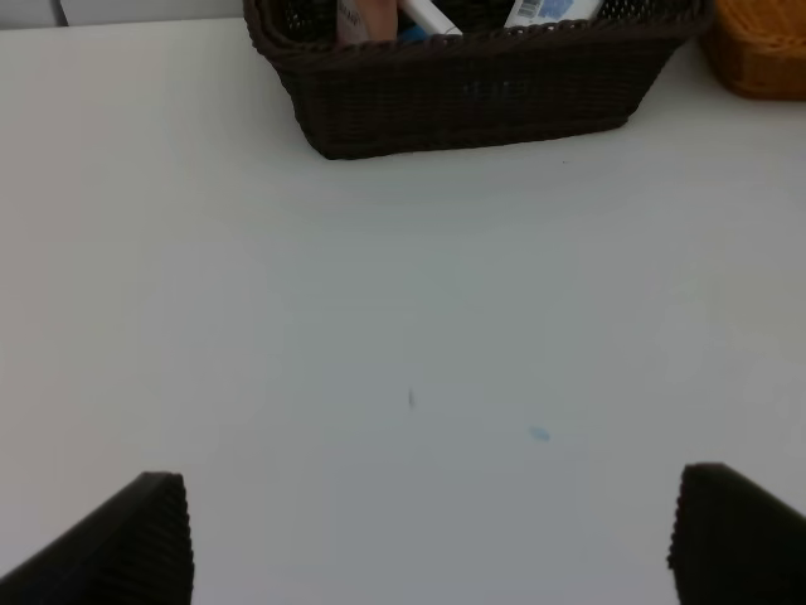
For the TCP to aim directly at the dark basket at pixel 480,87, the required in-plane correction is 4 cm to the right and 2 cm up.
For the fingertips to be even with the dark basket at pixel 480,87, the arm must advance 37 cm.
